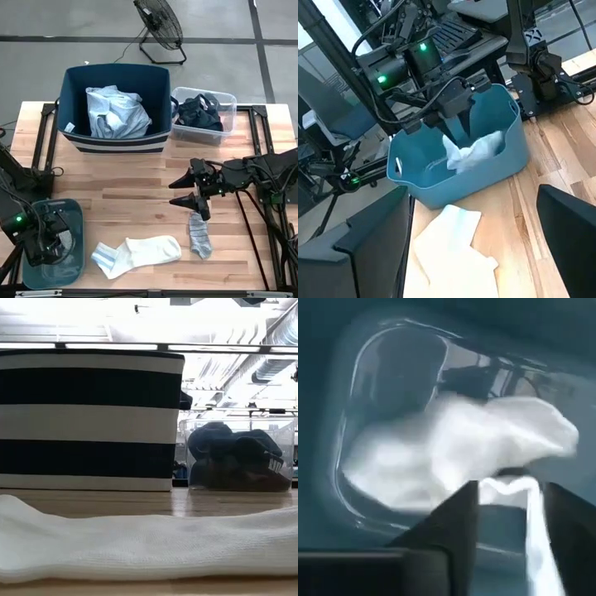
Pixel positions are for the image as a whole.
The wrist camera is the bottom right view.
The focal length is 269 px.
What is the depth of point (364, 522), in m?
0.191
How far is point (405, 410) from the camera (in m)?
0.179
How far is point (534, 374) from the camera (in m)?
0.182
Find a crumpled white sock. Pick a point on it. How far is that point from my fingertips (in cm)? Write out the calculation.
Where the fingertips would meet: pixel (510, 496), depth ≈ 11.0 cm
Crumpled white sock: pixel (459, 447), depth ≈ 17.2 cm
Forward = object depth − fingertip depth = 17.2 − 11.0 = 6.2 cm
Right of the fingertips ≈ -2.7 cm
Down from the fingertips ≈ -2.0 cm
Straight-line distance = √(forward² + right² + down²) = √(6.2² + (-2.7)² + (-2.0)²) = 7.1 cm
